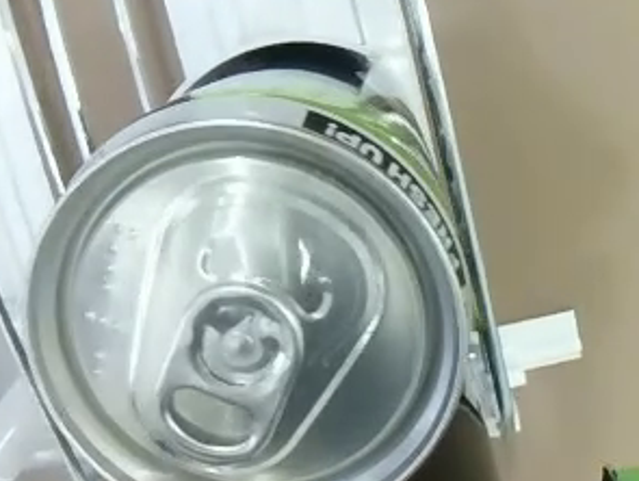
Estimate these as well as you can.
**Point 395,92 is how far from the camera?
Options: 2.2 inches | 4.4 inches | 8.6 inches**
8.6 inches

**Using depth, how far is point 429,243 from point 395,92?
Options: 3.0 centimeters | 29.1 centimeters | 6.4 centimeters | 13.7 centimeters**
13.7 centimeters

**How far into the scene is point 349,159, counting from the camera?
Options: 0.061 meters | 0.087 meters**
0.087 meters

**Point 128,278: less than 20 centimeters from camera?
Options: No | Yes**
Yes

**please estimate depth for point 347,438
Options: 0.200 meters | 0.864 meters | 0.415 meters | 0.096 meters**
0.096 meters

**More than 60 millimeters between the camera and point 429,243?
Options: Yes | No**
Yes

